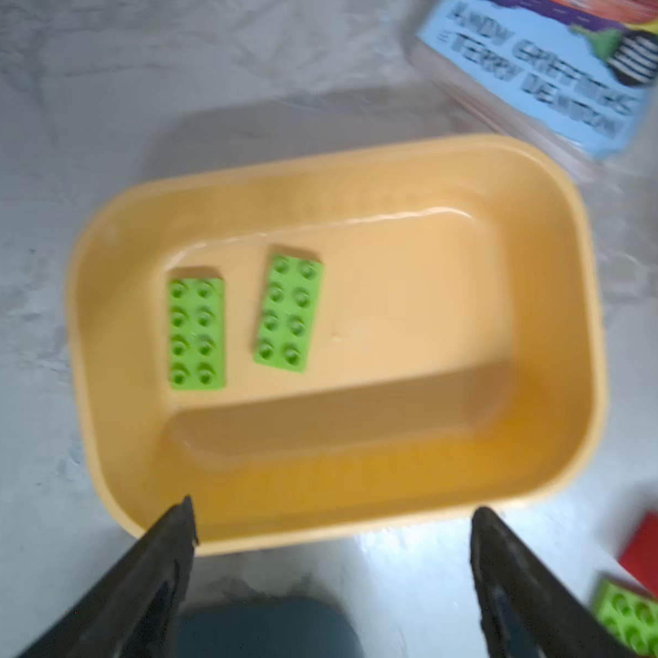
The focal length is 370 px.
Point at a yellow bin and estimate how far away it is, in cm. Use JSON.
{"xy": [568, 341], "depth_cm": 18.9}
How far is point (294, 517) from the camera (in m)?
0.18
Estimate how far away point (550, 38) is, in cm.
20.5
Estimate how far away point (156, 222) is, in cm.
19.1
